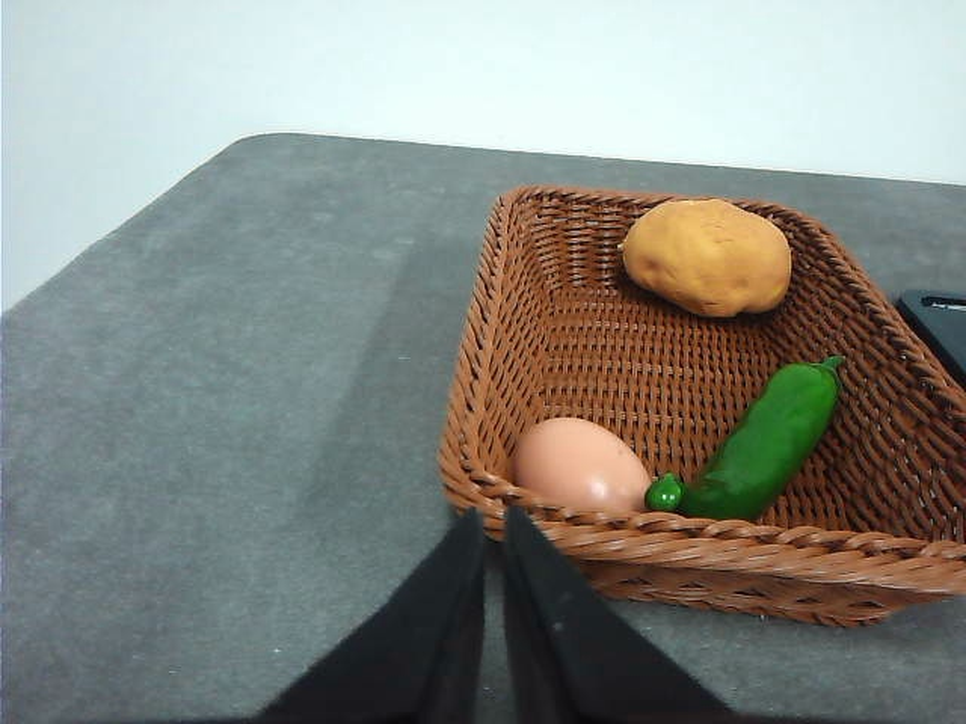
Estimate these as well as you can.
The width of the lumpy orange-yellow fruit at (713, 257) is 63mm.
Seen from the camera, of the lumpy orange-yellow fruit at (713, 257) and the egg the further one is the lumpy orange-yellow fruit.
Measured from the camera, the closer of the green pepper and the brown wicker basket is the brown wicker basket.
The longest side of the lumpy orange-yellow fruit at (713, 257) is approximately 91mm.
